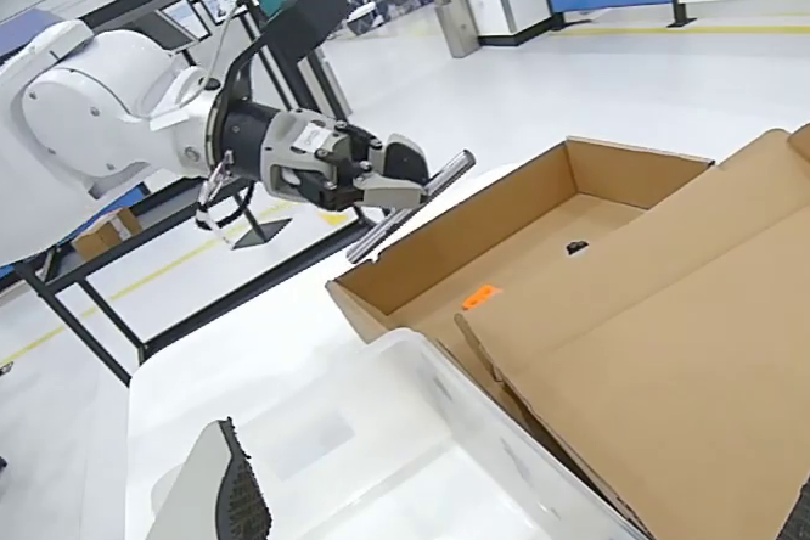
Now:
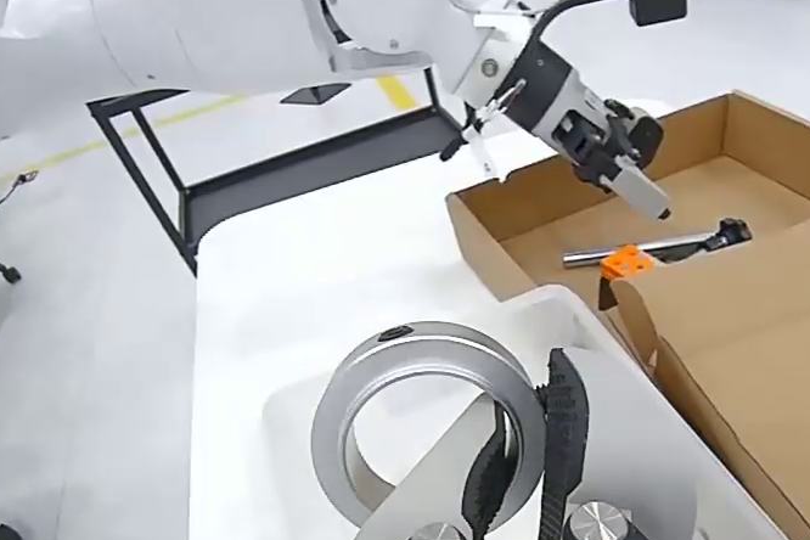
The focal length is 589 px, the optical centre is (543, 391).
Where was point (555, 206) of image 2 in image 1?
[434, 272]
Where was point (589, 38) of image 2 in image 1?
[500, 128]
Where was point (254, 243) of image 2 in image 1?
[178, 371]
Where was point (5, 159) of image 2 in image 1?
out of view
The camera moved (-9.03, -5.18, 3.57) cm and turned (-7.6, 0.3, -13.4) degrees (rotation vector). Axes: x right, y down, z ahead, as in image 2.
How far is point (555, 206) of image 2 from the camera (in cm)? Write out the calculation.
Same point in image 1: (434, 272)
Lens distortion: small
With the camera's turn undone = (434, 272) rotated by (7.6, -0.3, 13.4) degrees = (468, 165)
Disparity in x = 468 − 555 = -87 px
Pixels from centre = 468 − 543 = -75 px
Depth = (focal length × move right − pixels from centre × move ahead) ÷ disparity = (589 × (-9.03) − (-75) × 3.57) ÷ (-87) = (-5318.67 − (-267.75)) ÷ (-87) = -5050.92 ÷ (-87) = 58.1 cm
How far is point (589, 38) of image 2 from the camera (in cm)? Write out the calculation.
Same point in image 1: (500, 128)
Lens distortion: too large to triangulate
Depth by eye ≈ 275.6 cm
